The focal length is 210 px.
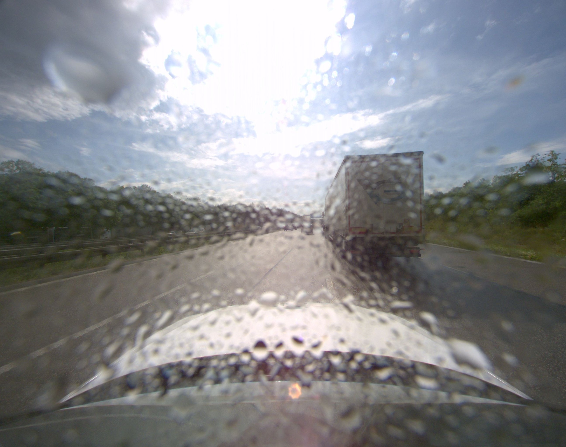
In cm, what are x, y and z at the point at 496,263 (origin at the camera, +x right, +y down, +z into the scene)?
(712, 140, 721)

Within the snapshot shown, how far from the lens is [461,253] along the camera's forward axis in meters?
9.54

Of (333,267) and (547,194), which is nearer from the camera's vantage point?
(333,267)

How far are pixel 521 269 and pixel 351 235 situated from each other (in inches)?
203

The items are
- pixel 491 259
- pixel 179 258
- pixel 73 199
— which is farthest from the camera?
pixel 73 199

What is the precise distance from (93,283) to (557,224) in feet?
78.6

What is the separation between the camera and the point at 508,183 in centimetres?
1801

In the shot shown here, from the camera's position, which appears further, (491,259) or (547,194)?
(547,194)

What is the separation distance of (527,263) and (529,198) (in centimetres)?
1585

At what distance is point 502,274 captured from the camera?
19.6 feet

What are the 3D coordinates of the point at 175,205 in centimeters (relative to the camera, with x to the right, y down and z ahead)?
(-3005, -439, 5728)

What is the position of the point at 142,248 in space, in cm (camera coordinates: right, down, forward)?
(-718, 130, 1051)

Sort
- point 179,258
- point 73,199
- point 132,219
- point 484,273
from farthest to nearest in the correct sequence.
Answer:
point 132,219 → point 73,199 → point 179,258 → point 484,273

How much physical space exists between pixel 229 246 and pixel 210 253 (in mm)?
4123

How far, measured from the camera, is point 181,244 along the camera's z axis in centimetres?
1417

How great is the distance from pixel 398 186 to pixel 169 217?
207 feet

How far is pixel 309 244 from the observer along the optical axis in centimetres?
1575

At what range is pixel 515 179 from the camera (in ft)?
63.6

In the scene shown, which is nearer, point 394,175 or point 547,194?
point 394,175

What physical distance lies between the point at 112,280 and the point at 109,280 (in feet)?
0.39

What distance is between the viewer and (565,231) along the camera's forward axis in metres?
13.0

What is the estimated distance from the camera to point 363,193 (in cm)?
718

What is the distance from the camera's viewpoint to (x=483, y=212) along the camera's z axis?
858 inches
